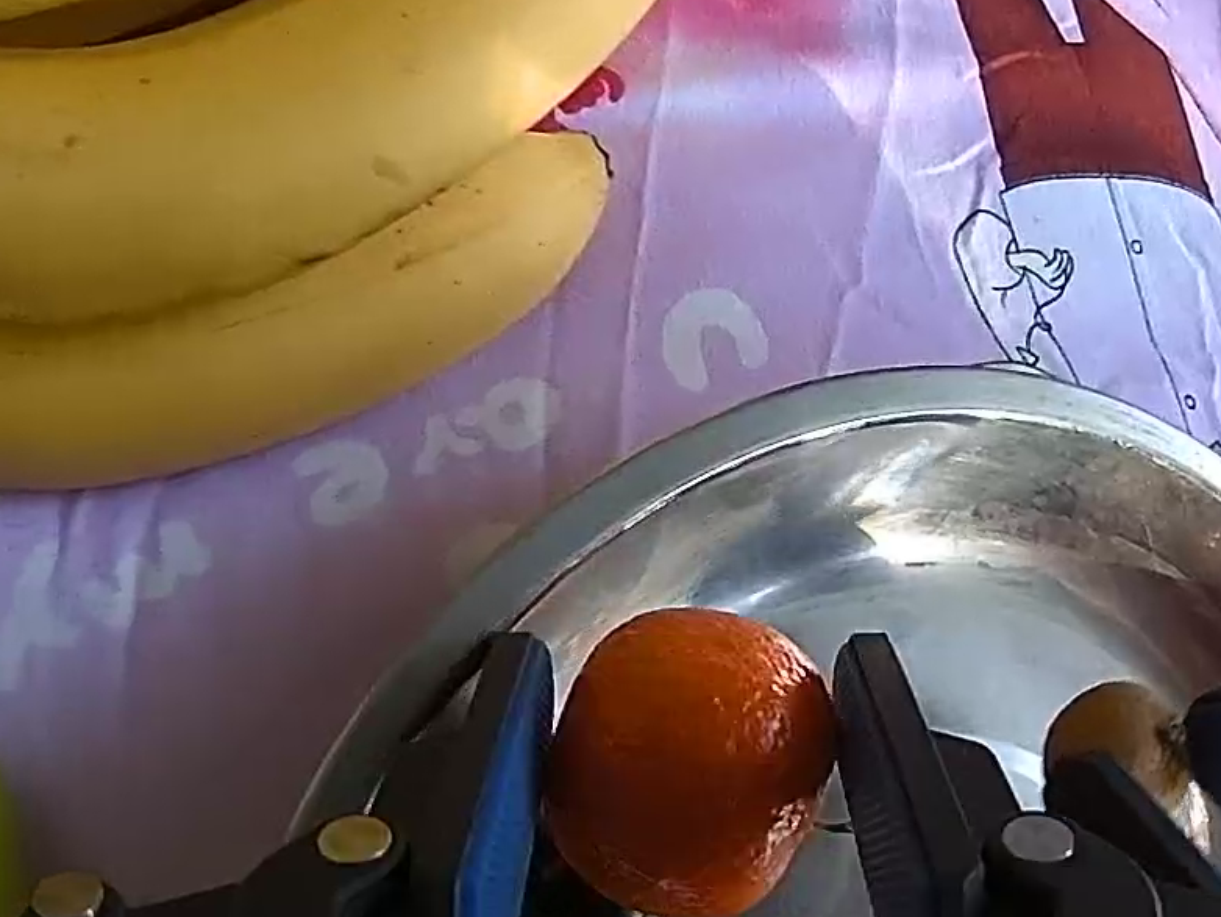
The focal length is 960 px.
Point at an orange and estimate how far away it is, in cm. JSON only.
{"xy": [692, 749], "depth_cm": 10.3}
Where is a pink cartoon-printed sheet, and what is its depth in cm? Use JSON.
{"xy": [962, 92], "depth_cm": 21.6}
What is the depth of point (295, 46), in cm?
10.7
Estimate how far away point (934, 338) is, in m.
0.19
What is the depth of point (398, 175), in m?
0.12
